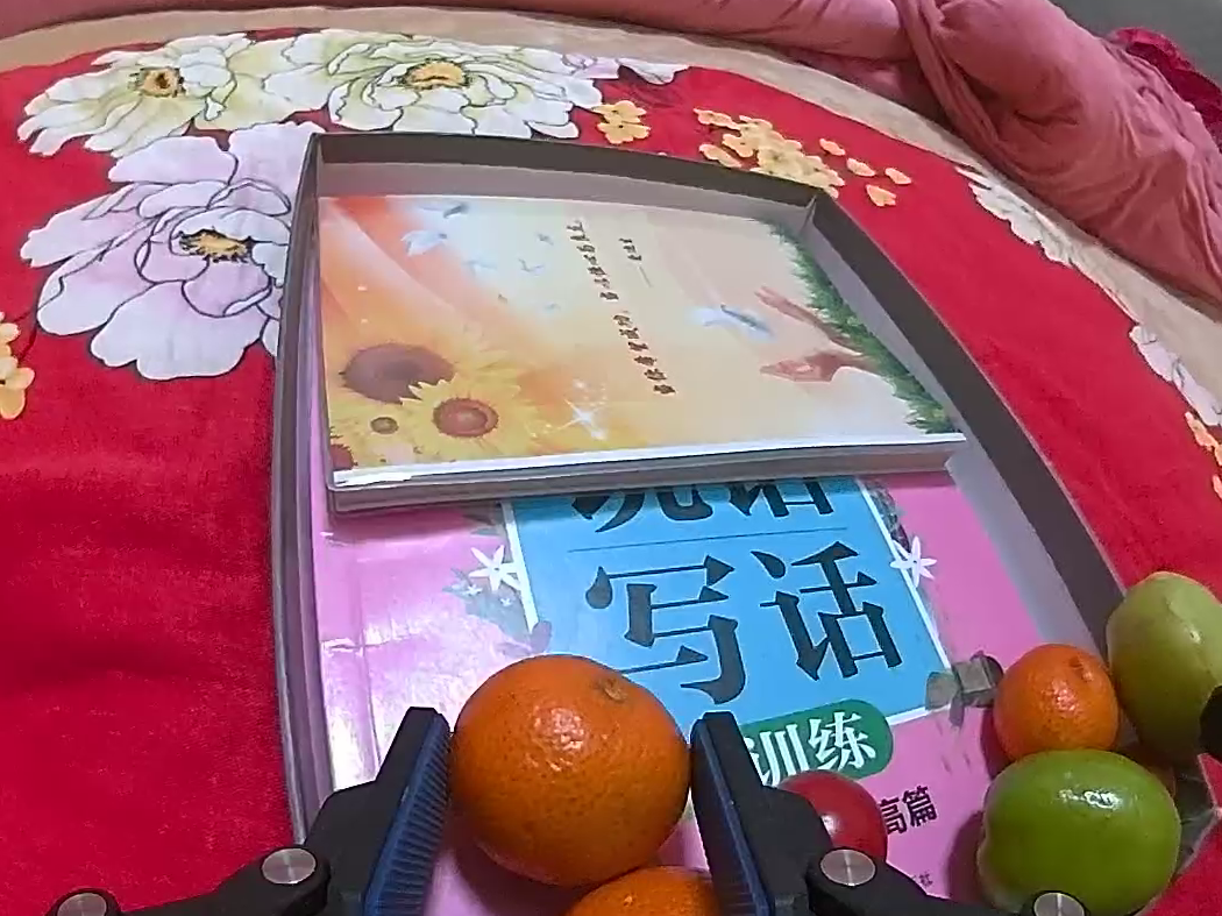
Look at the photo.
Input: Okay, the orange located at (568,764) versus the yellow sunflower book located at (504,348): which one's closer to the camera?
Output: the orange
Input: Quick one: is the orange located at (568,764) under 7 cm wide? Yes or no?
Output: yes
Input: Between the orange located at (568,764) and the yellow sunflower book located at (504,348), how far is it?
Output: 128 mm
